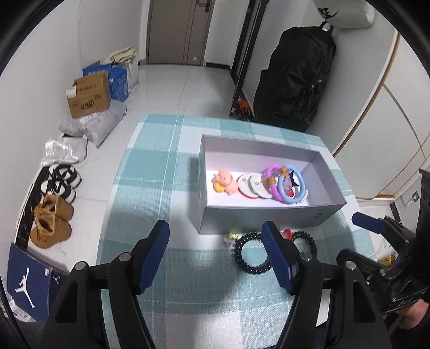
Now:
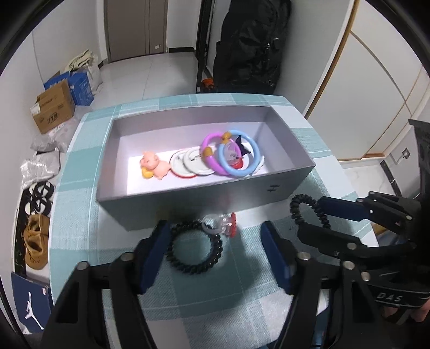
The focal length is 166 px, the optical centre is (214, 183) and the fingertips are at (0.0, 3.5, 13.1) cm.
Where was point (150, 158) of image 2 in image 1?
[227, 176]
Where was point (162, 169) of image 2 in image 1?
[233, 187]
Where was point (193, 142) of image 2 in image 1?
[255, 169]
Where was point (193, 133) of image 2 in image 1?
[256, 162]
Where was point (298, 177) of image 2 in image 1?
[332, 210]
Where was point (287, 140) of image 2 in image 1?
[327, 180]
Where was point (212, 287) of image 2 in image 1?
[267, 286]
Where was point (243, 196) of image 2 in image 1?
[290, 219]
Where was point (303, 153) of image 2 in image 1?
[338, 192]
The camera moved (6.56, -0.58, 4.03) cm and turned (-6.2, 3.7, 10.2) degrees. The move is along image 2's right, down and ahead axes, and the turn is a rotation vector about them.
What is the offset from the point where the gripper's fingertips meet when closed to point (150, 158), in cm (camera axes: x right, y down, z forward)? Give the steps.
In image 1: (227, 176)
Lens distortion: small
With the camera's turn undone = (227, 176) rotated by (6.2, -3.7, -10.2) degrees = (213, 157)
Disparity in x = 213 - 150 = 63 px
Pixels from centre = 213 - 214 = -1 px
Depth = (focal length * move right - pixels from centre * move ahead) / disparity = (166 * 6.56 - (-1) * 4.03) / 63 = (1088.96 - (-4.03)) / 63 = 1092.99 / 63 = 17.3 cm
Right of the camera ~ -7.0 cm
Down from the camera ~ -2.8 cm
Offset = (right, down, depth) - fingertips = (-7.0, -2.8, 17.3) - (0.0, 3.5, 13.1) = (-7.0, -6.3, 4.2) cm
Would closing now pinch that exact spot? no
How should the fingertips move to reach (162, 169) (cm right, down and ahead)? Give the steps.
In image 1: (233, 187)
Lens distortion: small
With the camera's turn undone = (233, 187) rotated by (6.2, -3.7, -10.2) degrees = (221, 167)
Disparity in x = 221 - 162 = 59 px
Pixels from centre = 221 - 214 = 7 px
Depth = (focal length * move right - pixels from centre * move ahead) / disparity = (166 * 6.56 - 7 * 4.03) / 59 = (1088.96 - 28.21) / 59 = 1060.75 / 59 = 18.0 cm
Right of the camera ~ -5.9 cm
Down from the camera ~ -1.5 cm
Offset = (right, down, depth) - fingertips = (-5.9, -1.5, 18.0) - (0.0, 3.5, 13.1) = (-5.9, -5.0, 4.9) cm
Would closing now pinch that exact spot? no
